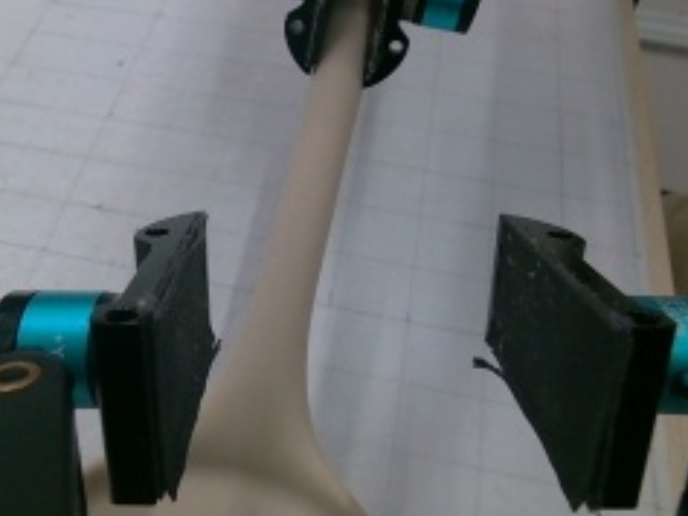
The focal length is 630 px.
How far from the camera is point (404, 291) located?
0.203 meters

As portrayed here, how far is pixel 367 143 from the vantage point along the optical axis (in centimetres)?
23.2

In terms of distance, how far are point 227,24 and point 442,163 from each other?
0.359ft

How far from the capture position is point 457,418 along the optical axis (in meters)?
0.184

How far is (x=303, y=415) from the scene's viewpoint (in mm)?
121

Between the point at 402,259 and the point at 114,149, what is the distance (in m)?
0.110

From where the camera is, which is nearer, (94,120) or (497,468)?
(497,468)

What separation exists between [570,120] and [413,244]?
86 mm

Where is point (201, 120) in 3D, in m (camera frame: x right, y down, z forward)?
(-0.053, -0.052, 0.231)

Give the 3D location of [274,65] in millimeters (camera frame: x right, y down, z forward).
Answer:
(-28, -77, 248)

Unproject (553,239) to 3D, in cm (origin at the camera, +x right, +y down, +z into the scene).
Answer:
(3.0, -0.3, 9.5)

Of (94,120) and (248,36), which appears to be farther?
(248,36)

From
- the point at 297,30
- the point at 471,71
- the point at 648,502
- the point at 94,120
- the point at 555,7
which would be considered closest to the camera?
the point at 297,30

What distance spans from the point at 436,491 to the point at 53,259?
136 mm

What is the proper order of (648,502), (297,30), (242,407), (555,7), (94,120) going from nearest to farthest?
(242,407) → (297,30) → (648,502) → (94,120) → (555,7)

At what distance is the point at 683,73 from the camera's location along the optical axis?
1421mm

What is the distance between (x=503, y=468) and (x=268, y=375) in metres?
0.088

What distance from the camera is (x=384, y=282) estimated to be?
8.03 inches

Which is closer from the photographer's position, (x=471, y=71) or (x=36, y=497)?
(x=36, y=497)

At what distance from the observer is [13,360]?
7.0 centimetres

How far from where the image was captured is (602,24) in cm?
27.4

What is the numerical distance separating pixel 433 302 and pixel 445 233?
2.7 centimetres

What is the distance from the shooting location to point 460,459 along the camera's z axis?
0.179 m
